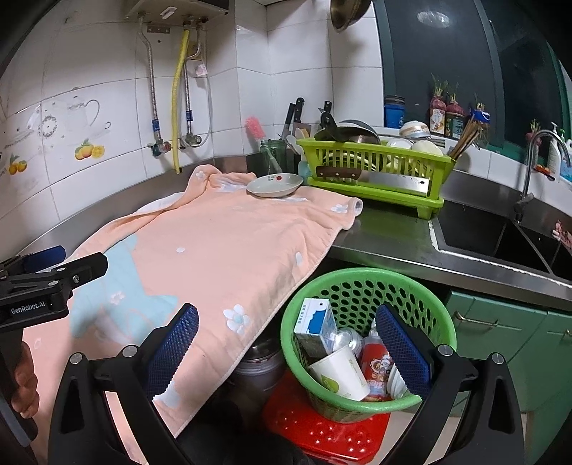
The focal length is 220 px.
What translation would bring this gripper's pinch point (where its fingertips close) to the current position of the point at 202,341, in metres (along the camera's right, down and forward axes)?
(-0.101, 0.083, 0.105)

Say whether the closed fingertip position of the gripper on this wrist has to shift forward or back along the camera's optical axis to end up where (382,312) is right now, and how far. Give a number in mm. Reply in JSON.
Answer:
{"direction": "back", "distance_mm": 29}

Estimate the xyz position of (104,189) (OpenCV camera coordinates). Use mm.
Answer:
(-528, -159, 468)

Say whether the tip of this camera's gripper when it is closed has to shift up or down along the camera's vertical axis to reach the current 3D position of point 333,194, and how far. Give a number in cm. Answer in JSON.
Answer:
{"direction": "up", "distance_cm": 16.6}

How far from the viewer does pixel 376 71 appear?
579 mm

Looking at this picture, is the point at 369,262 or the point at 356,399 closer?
the point at 356,399

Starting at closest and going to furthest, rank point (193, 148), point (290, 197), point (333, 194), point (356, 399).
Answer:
point (356, 399), point (333, 194), point (290, 197), point (193, 148)

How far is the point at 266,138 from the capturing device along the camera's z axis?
2.480 ft

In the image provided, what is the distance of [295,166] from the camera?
2.644 feet

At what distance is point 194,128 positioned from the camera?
703 millimetres

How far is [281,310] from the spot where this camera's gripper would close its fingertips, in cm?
26.4

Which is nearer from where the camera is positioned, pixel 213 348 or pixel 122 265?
pixel 213 348

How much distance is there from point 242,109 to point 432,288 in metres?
0.81

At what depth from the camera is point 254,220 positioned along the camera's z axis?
0.51 meters

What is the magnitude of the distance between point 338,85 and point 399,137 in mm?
351

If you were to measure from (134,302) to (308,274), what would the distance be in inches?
12.47

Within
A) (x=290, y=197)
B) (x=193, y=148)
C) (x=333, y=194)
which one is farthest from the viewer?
(x=193, y=148)

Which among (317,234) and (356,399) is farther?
(317,234)

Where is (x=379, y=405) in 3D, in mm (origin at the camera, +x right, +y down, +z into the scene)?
(104, 179, 178)

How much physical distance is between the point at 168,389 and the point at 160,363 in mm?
175

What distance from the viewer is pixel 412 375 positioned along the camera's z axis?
6.3 centimetres

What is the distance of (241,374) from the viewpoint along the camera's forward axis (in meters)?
0.65

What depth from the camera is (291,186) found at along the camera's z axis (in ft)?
2.30

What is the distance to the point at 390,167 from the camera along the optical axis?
0.49 meters

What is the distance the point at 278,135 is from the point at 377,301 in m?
0.81

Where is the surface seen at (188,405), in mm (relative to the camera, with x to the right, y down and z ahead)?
(-111, 187, 184)

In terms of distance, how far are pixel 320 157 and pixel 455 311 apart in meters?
0.51
